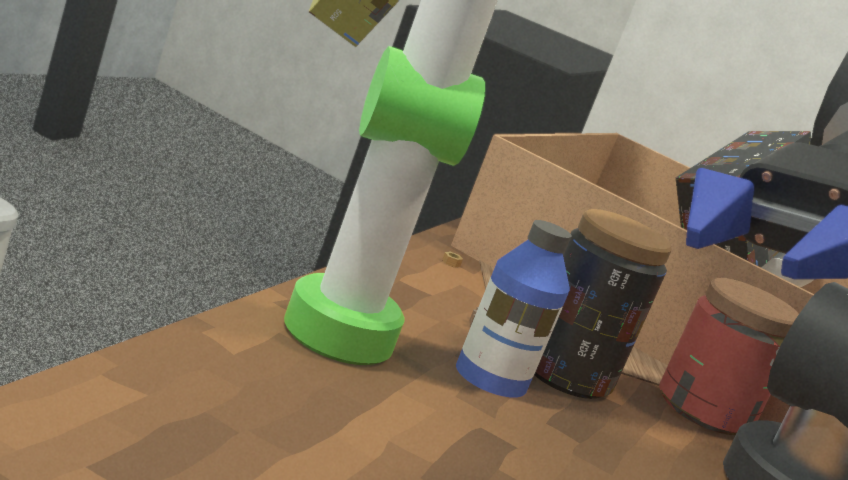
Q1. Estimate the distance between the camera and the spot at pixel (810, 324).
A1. 34.4 in

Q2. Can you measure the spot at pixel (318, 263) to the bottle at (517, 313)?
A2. 84.4 in

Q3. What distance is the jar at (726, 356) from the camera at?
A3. 38.3 in

